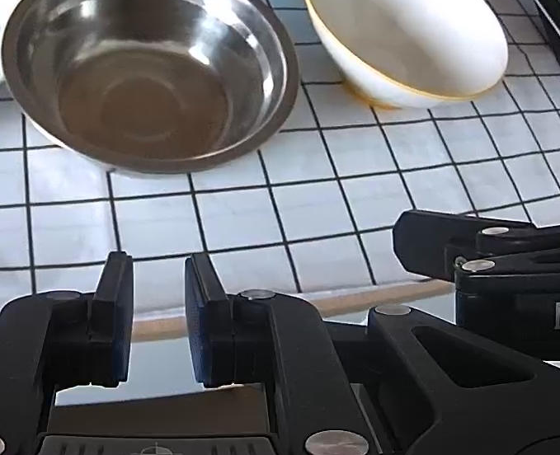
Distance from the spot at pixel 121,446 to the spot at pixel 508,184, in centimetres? 42.1 centimetres.
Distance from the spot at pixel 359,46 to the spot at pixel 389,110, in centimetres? 5.2 centimetres.
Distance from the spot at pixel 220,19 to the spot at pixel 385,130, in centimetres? 13.8 centimetres.
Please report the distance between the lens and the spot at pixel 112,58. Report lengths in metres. 0.385 metres.
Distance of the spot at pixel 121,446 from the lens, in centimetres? 6.4 centimetres.
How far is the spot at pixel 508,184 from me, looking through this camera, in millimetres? 437 millimetres.
